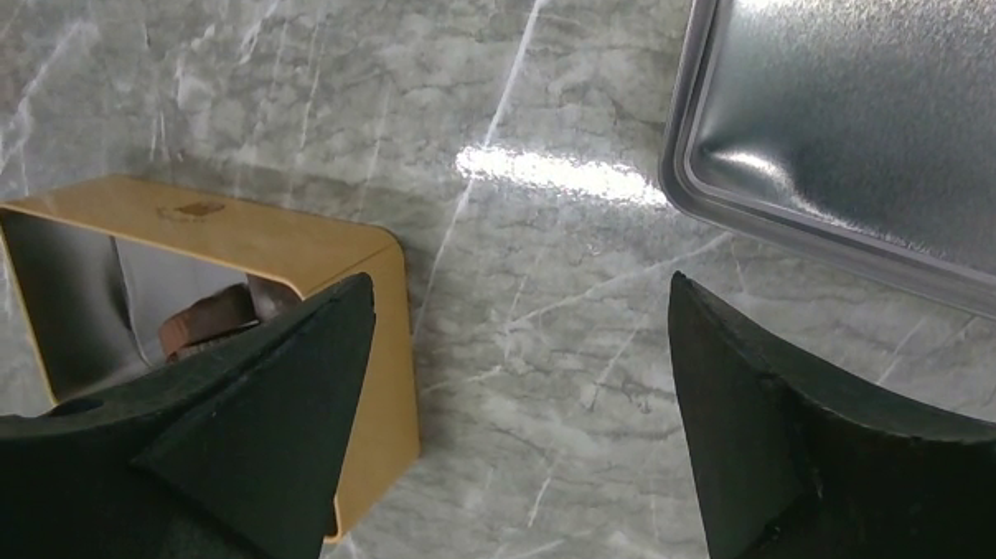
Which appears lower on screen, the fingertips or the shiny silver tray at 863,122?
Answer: The fingertips are lower in the image.
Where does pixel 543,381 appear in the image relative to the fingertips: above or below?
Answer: Pixel 543,381 appears below the fingertips in the image.
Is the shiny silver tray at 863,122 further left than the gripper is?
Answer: No
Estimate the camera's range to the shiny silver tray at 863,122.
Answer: 16.8 cm from the camera.
